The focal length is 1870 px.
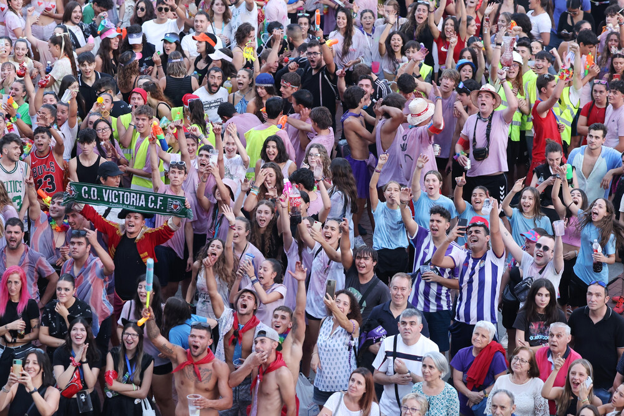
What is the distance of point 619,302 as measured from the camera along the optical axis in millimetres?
18812

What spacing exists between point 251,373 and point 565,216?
432cm

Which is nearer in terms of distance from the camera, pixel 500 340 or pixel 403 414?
pixel 403 414

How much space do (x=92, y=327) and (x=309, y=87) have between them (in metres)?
6.96

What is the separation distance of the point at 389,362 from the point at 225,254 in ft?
8.15

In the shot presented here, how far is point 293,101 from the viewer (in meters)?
21.4

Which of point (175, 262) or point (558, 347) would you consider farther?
point (175, 262)

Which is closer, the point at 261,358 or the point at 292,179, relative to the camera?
the point at 261,358

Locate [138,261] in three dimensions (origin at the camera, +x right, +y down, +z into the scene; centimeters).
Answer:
(-166, 51, 1789)

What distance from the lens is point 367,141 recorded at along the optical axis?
847 inches

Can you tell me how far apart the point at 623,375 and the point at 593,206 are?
318 cm

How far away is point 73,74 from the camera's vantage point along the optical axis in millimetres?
23250

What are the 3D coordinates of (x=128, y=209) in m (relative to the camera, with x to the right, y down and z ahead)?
(-1.69, 0.02, 17.20)

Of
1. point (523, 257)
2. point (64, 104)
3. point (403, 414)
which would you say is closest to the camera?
point (403, 414)

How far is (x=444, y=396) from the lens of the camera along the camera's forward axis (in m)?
14.5

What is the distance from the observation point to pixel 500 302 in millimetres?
17359

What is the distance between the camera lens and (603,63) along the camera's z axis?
81.1ft

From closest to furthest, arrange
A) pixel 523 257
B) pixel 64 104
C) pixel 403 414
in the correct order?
pixel 403 414 → pixel 523 257 → pixel 64 104

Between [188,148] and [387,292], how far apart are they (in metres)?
4.00

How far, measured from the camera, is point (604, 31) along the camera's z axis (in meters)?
25.7

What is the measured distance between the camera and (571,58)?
2369 centimetres

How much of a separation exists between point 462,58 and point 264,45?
3.14m

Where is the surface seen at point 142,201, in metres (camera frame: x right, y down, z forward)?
(-1.48, -0.05, 16.36)
